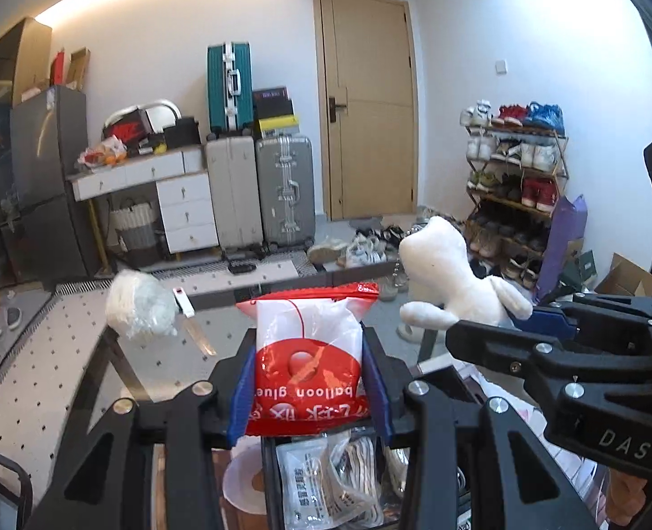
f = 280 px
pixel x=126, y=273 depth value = 0.356 m.
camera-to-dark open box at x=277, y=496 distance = 0.140 m.
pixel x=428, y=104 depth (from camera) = 2.051 m.
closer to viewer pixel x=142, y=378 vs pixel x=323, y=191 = Pixel x=142, y=378.
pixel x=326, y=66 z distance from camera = 1.780 m.
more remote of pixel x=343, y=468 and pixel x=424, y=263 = Pixel x=343, y=468.
